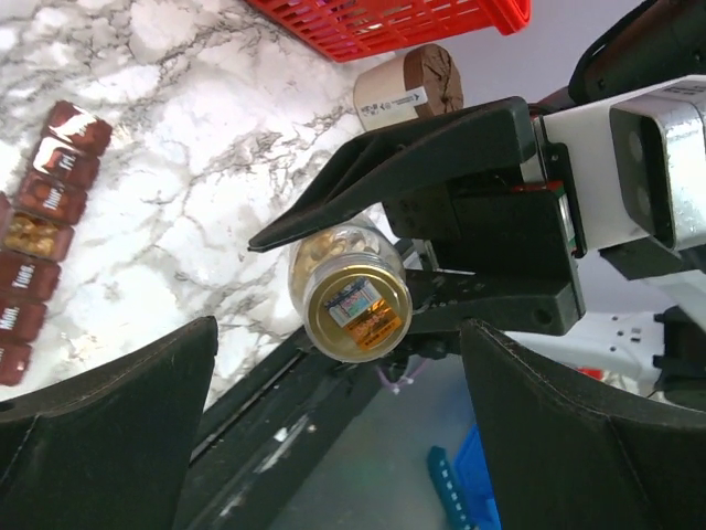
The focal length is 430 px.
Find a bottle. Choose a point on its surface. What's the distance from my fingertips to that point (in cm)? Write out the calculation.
Where the fingertips would meet: pixel (337, 324), depth ≈ 14.9 cm
Bottle: pixel (349, 293), depth ≈ 15.3 cm
Forward = object depth - fingertip depth = 15.3 - 14.9 = 0.4 cm
Right of the fingertips ≈ 0.4 cm
Down from the fingertips ≈ -1.1 cm
Straight-line distance = √(forward² + right² + down²) = √(0.4² + 0.4² + (-1.1)²) = 1.2 cm
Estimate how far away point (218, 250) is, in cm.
43.0
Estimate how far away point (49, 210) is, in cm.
30.0
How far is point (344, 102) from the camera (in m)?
0.584
